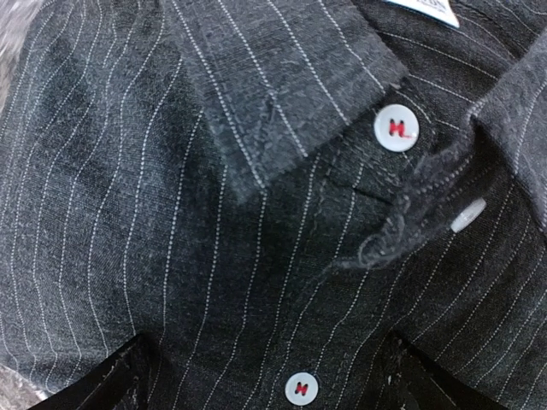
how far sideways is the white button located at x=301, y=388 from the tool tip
Right 1.4cm.
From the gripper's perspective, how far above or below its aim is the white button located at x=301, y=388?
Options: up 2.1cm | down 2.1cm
down 2.1cm
